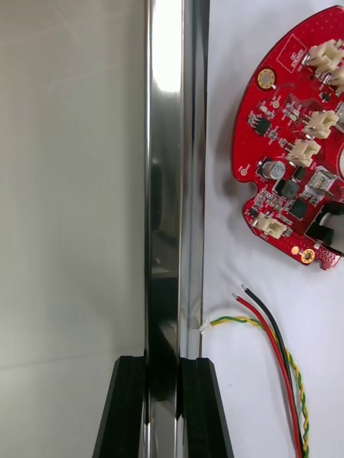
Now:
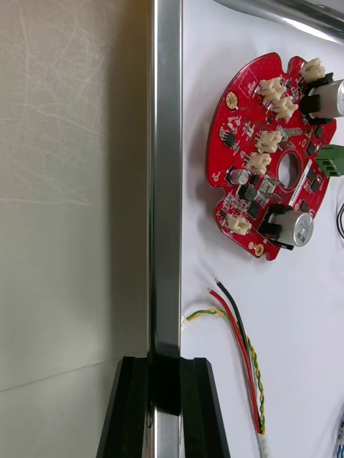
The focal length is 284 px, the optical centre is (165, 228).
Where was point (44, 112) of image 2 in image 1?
out of view
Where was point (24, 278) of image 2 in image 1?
out of view
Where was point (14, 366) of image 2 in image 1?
out of view
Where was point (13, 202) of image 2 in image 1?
out of view
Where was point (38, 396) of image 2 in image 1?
out of view
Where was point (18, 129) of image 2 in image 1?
out of view
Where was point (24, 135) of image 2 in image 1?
out of view
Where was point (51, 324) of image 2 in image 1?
out of view
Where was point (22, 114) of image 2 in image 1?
out of view
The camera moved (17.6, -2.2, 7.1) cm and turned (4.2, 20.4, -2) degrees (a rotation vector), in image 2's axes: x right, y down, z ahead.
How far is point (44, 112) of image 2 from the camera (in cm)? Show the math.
Same point in image 1: out of view, so can't triangulate
Estimated depth ≈ 10.5 cm
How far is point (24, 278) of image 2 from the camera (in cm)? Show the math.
Same point in image 1: out of view, so can't triangulate
Estimated depth ≈ 10.7 cm
